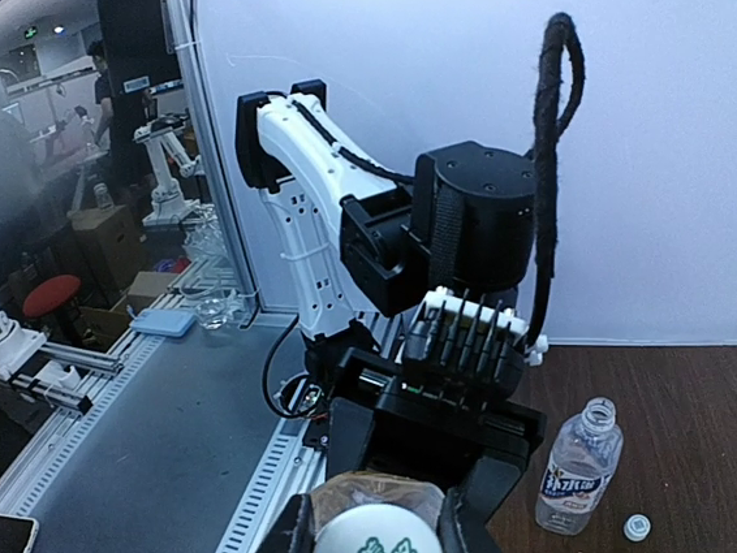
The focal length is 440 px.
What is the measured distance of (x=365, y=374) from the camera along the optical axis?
19.4cm

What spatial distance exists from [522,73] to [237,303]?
65.8cm

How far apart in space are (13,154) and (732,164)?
333.2 cm

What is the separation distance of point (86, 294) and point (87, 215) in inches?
22.05

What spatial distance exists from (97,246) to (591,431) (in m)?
2.80

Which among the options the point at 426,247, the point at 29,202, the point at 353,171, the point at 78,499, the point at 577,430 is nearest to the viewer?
the point at 426,247

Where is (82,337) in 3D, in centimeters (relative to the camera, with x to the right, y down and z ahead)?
(-138.4, 29.2, 182.1)

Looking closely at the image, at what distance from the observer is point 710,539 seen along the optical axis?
34.2cm

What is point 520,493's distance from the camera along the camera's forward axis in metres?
0.47

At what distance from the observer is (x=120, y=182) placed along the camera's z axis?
2.84 m

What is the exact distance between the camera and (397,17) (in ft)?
1.73

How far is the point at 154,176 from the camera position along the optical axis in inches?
49.23

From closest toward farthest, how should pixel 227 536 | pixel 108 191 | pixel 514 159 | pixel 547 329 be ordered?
pixel 514 159 < pixel 227 536 < pixel 547 329 < pixel 108 191

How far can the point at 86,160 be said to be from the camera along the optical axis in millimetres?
2743

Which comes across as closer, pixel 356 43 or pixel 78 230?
pixel 356 43

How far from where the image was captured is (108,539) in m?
0.45

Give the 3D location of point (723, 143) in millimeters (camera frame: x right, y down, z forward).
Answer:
(526, -199, 488)

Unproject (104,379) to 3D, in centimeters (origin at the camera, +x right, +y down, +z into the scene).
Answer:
(-50.9, 19.7, 73.3)

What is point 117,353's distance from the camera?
798 mm

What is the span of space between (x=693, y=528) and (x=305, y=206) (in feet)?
1.97

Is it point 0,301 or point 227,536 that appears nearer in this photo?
point 227,536

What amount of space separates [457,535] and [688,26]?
26.43 inches

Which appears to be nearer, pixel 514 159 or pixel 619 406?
pixel 514 159
